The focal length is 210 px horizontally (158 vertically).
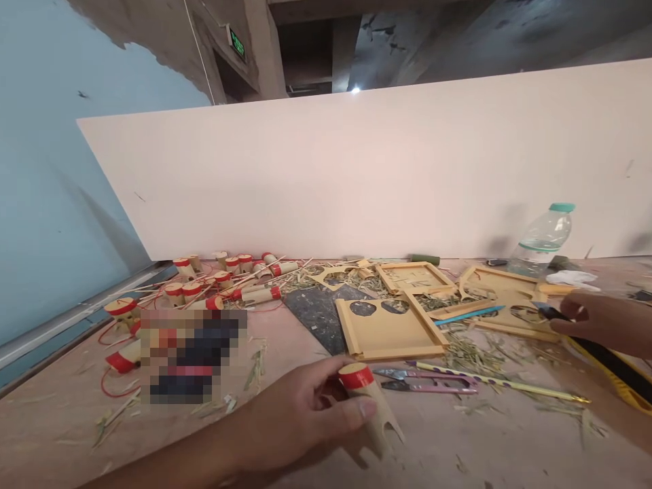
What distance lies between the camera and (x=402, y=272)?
529mm

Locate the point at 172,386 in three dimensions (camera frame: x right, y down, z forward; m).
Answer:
(-0.205, 0.252, 0.272)

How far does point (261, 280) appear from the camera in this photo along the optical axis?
19.76 inches

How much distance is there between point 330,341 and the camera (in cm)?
33.0

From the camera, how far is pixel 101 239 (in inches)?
26.12

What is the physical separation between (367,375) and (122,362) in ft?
1.135

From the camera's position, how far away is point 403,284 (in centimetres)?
46.6

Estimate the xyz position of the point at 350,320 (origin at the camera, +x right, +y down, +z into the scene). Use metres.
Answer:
(0.042, 0.174, 0.363)

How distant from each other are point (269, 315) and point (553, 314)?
0.457m

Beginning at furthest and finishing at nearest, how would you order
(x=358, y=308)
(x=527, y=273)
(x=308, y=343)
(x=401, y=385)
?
1. (x=527, y=273)
2. (x=358, y=308)
3. (x=308, y=343)
4. (x=401, y=385)

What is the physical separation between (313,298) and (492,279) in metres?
0.404

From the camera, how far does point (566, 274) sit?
479 millimetres

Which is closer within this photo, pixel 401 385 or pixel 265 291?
pixel 401 385

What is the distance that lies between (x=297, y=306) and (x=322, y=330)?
0.276ft

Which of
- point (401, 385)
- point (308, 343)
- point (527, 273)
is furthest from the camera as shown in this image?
point (527, 273)

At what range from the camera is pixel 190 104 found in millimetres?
1220

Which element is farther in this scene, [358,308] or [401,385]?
[358,308]

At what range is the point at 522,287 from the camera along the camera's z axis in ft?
1.480

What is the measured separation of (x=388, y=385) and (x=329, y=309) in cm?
16.6

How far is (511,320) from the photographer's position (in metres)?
0.366

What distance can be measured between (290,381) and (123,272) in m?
0.886

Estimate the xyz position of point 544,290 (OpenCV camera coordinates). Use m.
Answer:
(0.436, 0.122, 0.441)
